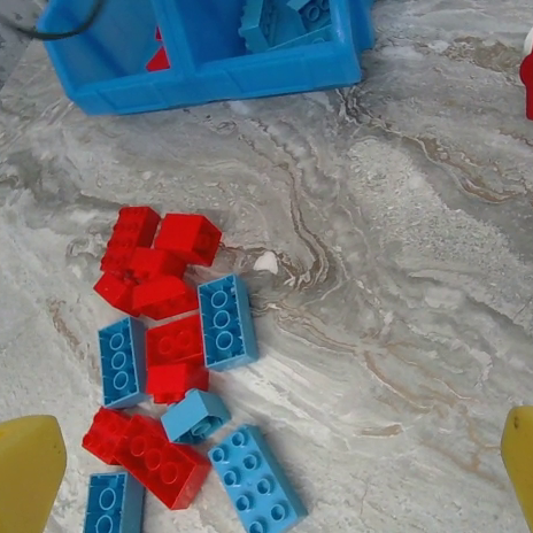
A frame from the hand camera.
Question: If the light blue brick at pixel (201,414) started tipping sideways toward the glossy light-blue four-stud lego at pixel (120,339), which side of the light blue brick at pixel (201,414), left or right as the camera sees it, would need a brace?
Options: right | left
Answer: left

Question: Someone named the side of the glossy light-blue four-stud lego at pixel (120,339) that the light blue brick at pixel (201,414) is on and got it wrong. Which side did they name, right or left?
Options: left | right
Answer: left

